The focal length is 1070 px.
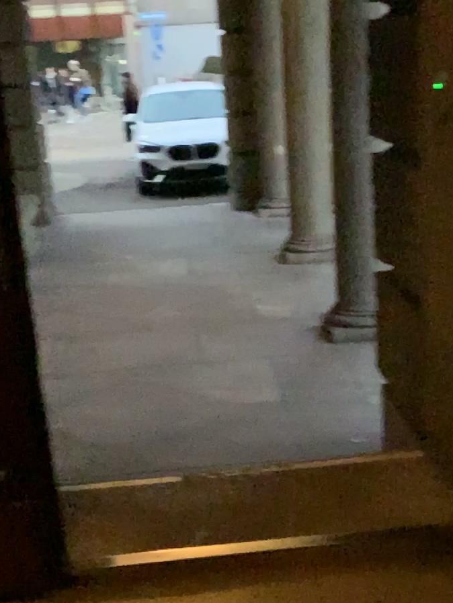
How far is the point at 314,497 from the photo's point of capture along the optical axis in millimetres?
3304

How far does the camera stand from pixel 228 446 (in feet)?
14.4

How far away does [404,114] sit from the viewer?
3578 millimetres

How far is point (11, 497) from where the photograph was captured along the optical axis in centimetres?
285

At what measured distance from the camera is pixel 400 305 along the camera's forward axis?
3920mm

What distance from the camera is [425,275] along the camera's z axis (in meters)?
3.28

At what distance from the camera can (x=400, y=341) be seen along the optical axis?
3923 mm
